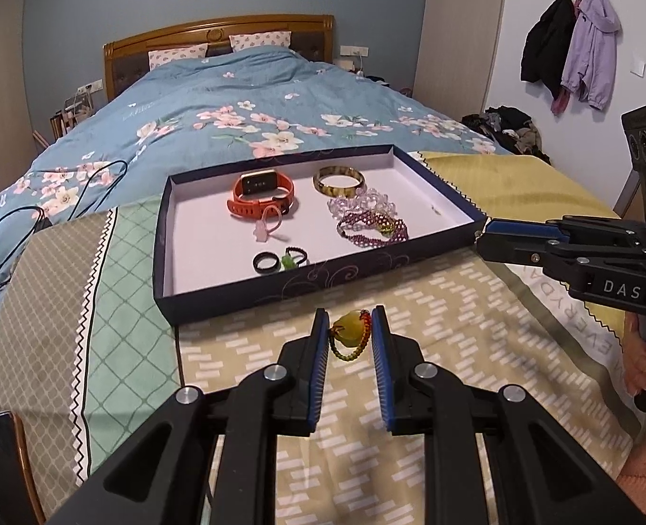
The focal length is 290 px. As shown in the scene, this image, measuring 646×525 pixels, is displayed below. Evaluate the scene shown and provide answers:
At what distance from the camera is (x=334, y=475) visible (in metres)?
0.128

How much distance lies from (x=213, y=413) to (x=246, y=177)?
10.74 inches

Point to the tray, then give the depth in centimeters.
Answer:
(308, 287), 21.7 centimeters

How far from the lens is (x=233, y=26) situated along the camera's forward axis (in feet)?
4.957

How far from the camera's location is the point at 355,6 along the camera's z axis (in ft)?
5.484

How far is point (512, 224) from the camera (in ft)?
0.533

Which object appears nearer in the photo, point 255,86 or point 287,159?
point 287,159

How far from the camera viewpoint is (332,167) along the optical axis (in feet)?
1.162

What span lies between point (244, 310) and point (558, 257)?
0.204 meters

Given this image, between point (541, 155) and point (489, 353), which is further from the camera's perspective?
point (541, 155)

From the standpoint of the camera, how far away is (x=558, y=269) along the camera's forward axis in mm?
112

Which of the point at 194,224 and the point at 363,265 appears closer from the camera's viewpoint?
the point at 363,265

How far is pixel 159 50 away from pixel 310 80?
4.072 feet

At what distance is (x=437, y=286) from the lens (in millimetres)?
231

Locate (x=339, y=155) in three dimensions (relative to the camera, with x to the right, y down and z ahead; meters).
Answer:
(0.020, -0.137, 0.356)

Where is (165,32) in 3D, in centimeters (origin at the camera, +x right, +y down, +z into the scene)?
(-119.2, -159.1, 136.8)

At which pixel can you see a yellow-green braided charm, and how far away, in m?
(351, 336), 0.121 m

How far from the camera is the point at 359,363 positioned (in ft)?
0.594

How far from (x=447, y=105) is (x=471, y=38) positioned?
0.631 meters
